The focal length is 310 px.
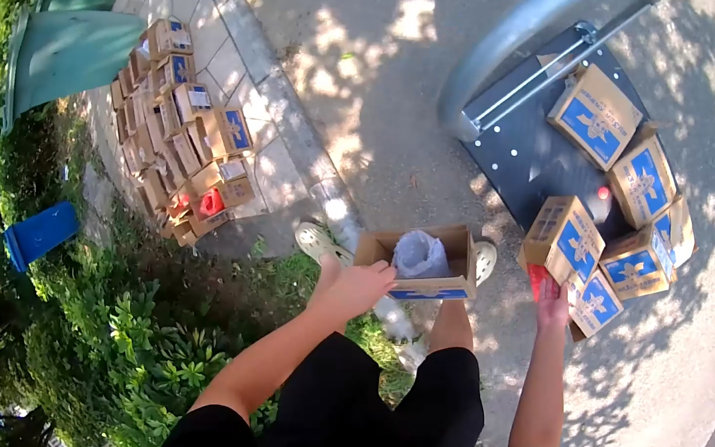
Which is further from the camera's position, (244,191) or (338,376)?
(244,191)

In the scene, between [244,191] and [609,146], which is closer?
[609,146]

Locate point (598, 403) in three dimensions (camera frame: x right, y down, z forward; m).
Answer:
(1.262, 0.912, 0.992)

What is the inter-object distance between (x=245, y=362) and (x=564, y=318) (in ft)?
1.99

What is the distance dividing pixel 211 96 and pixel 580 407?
239.6 centimetres

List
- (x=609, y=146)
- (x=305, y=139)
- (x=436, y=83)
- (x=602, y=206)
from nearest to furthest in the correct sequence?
(x=609, y=146) → (x=602, y=206) → (x=436, y=83) → (x=305, y=139)

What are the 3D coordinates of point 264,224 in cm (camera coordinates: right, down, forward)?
(-41.5, 0.3, 132.2)

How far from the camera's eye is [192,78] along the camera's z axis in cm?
119.3

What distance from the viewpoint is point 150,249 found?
68.83 inches

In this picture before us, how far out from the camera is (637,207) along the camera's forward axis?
545mm

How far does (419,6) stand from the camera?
0.84 m

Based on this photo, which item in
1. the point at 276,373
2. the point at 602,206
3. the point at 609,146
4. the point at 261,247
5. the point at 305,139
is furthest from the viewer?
the point at 261,247

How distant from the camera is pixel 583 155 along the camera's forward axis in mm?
651

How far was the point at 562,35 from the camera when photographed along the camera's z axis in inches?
22.71

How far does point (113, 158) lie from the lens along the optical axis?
5.569 feet

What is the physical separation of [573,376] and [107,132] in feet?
10.64

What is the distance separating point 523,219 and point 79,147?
323.1cm

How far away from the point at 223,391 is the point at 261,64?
1165mm

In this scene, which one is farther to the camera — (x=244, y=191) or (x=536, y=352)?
(x=244, y=191)

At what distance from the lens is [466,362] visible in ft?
2.01

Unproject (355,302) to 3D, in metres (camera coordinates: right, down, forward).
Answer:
(-0.003, 0.134, 0.505)

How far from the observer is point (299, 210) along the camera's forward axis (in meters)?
1.23

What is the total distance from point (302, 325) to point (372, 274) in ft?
0.48
